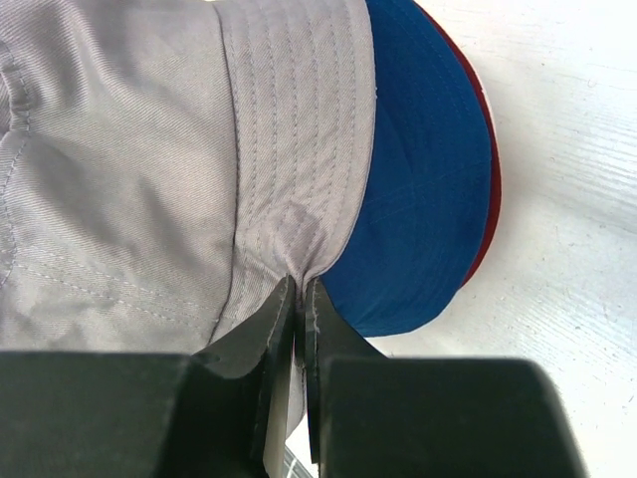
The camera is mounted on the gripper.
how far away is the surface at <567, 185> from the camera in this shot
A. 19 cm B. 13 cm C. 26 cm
C

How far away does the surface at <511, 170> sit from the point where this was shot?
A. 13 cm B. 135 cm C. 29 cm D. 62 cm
C

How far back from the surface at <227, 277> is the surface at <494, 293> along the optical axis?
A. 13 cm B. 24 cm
A

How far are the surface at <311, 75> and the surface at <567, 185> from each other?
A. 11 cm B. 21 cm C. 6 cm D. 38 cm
B

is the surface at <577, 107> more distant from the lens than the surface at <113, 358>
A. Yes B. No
A

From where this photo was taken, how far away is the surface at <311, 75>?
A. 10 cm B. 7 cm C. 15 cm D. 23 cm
C

